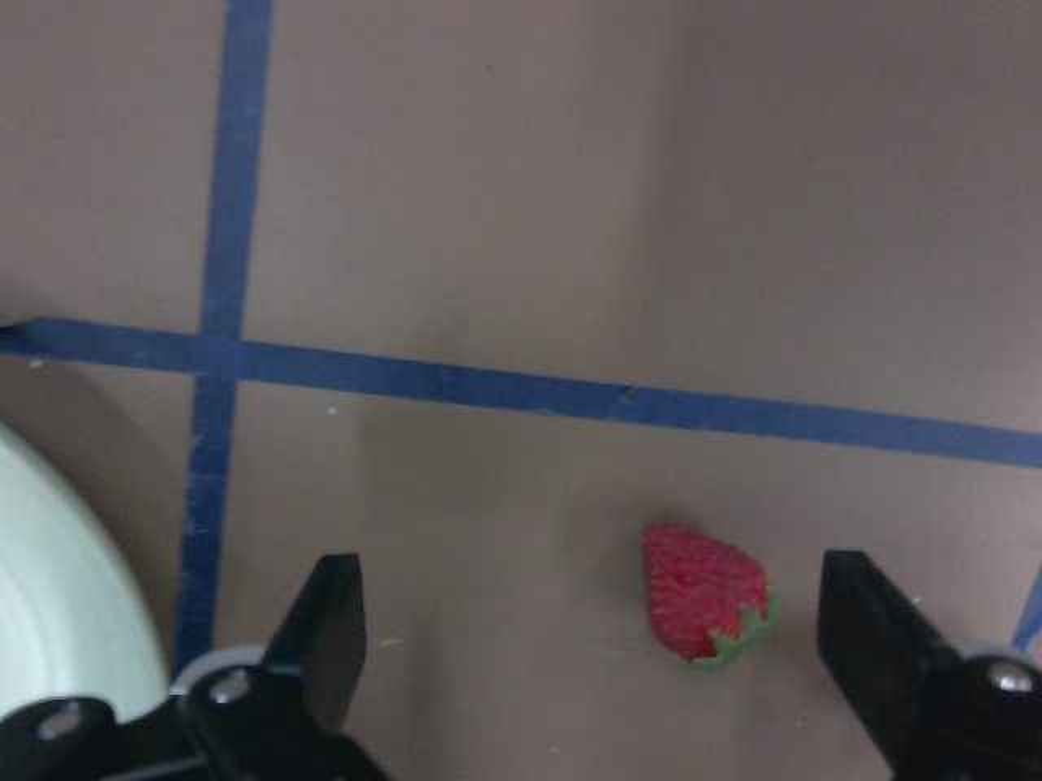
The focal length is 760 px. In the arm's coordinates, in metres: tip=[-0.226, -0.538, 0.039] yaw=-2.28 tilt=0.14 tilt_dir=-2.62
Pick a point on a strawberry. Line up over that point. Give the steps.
Strawberry: at (710, 602)
Spot straight below the gripper: (562, 499)
Error right in the picture ≈ 0.033 m
Error up in the picture ≈ -0.020 m
Picture right, in the arm's axes = (cos(yaw), sin(yaw)) = (cos(-2.28), sin(-2.28)) = (-0.651, -0.759)
Picture up, in the arm's axes = (-sin(yaw), cos(yaw)) = (0.759, -0.651)
Move = error right × picture right + error up × picture up = 0.033 × (-0.651, -0.759) + (-0.020) × (0.759, -0.651) = (-0.037, -0.012) m
Goal = tip + move = (-0.226, -0.538) + (-0.037, -0.012) = (-0.263, -0.550) m
Length of the move = √((-0.037)² + (-0.012)²) = 0.039 m
Lined up before the move (within 0.02 m)? 0.039 ≥ 0.02, so no
